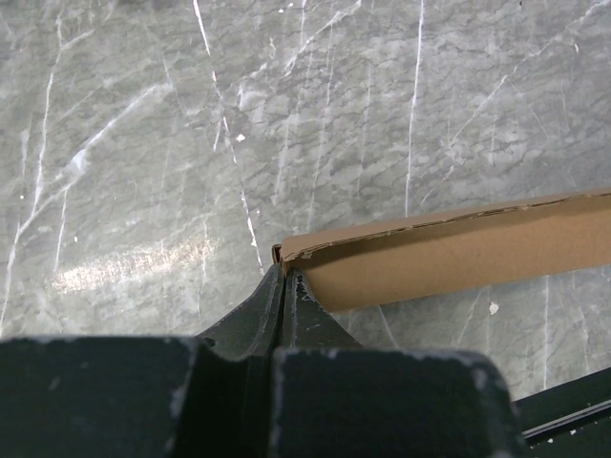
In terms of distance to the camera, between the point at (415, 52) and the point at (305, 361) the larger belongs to the point at (415, 52).
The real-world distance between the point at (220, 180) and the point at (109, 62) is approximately 13.1 centimeters.
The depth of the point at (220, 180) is 28.9 centimeters.
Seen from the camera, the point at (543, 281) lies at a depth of 30.9 centimeters.
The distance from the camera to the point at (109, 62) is 29.4 centimeters.
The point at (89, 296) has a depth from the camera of 26.5 centimeters.
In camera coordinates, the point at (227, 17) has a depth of 31.2 centimeters.
